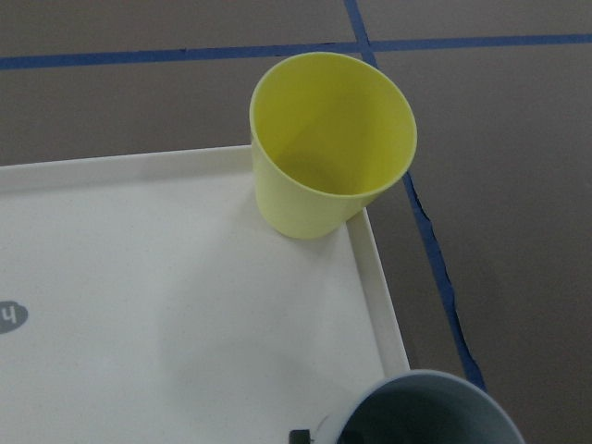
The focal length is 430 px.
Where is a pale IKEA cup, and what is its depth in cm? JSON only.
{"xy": [334, 131], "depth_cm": 24.8}
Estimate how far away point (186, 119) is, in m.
0.276
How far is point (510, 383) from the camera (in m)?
0.250
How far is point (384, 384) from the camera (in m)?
0.148
